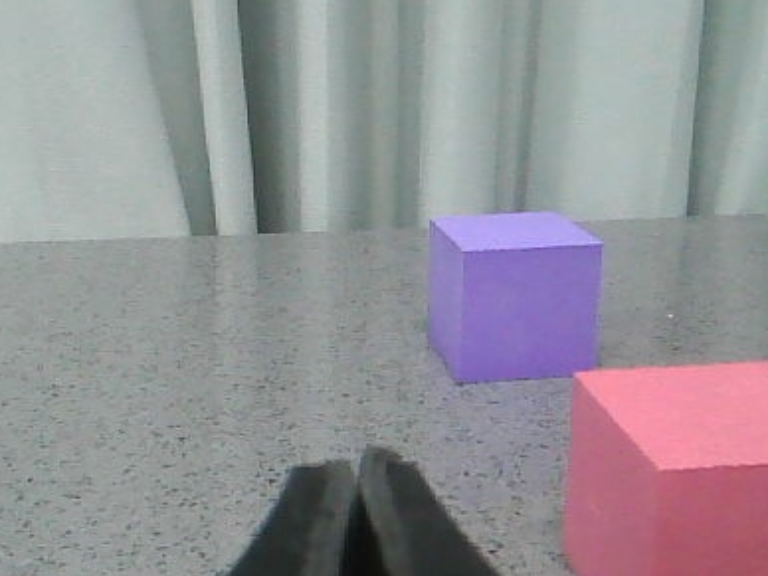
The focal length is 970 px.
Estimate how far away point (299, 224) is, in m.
0.681
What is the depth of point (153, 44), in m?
0.627
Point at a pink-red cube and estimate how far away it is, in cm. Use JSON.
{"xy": [727, 515], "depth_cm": 22.9}
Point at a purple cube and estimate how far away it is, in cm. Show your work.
Position in the image: (515, 278)
Edge pixels: (430, 296), (598, 296)
Apparent size = 598 - 430 = 168 px
Actual size ≈ 7.6 cm
Distance = focal length · actual size / apparent size = 970 · 7.6 / 168 = 43.9 cm
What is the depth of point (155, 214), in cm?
65.2
